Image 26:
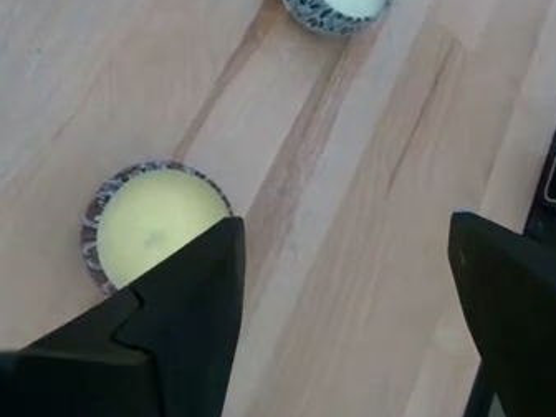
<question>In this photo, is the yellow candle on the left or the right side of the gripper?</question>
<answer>left</answer>
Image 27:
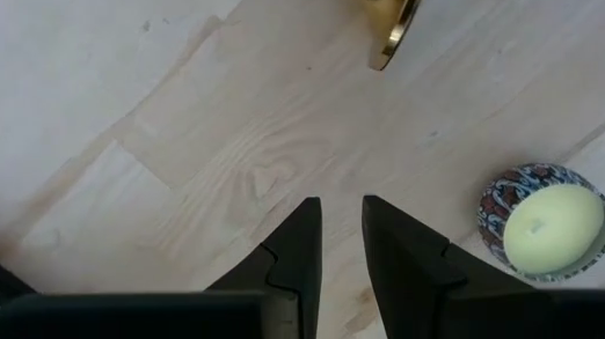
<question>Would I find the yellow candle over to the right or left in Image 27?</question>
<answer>right</answer>
